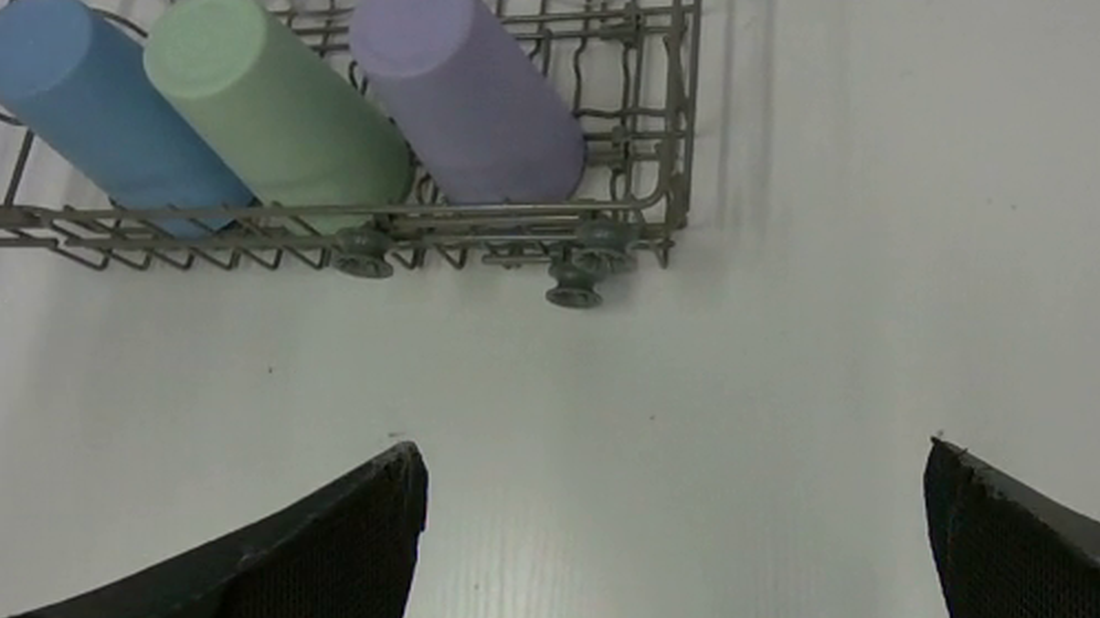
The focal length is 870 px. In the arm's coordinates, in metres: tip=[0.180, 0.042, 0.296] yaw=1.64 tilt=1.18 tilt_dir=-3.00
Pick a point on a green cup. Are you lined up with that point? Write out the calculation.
Green cup: at (283, 122)
Where the gripper would land if lowered vertically: (773, 557)
Error right in the image ≈ -0.218 m
Error up in the image ≈ 0.199 m
Image right, in the arm's axes = (cos(yaw), sin(yaw)) = (cos(1.64), sin(1.64)) = (-0.069, 0.998)
Image up, in the arm's axes = (-sin(yaw), cos(yaw)) = (-0.998, -0.069)
Move = error right × image right + error up × image up = -0.218 × (-0.069, 0.998) + 0.199 × (-0.998, -0.069) = (-0.184, -0.231) m
New position = tip + move = (0.180, 0.042) + (-0.184, -0.231) = (-0.004, -0.189) m
Distance to move = √((-0.184)² + (-0.231)²) = 0.295 m
Lined up (within 0.02 m)? 0.295 ≥ 0.02, so no
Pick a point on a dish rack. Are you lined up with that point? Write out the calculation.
Dish rack: at (619, 49)
Where the gripper would land if lowered vertically: (773, 557)
Error right in the image ≈ -0.080 m
Error up in the image ≈ 0.297 m
Image right, in the arm's axes = (cos(yaw), sin(yaw)) = (cos(1.64), sin(1.64)) = (-0.069, 0.998)
Image up, in the arm's axes = (-sin(yaw), cos(yaw)) = (-0.998, -0.069)
Move = error right × image right + error up × image up = -0.080 × (-0.069, 0.998) + 0.297 × (-0.998, -0.069) = (-0.291, -0.100) m
New position = tip + move = (0.180, 0.042) + (-0.291, -0.100) = (-0.111, -0.058) m
Distance to move = √((-0.291)² + (-0.100)²) = 0.308 m
Lined up (within 0.02 m)? 0.308 ≥ 0.02, so no
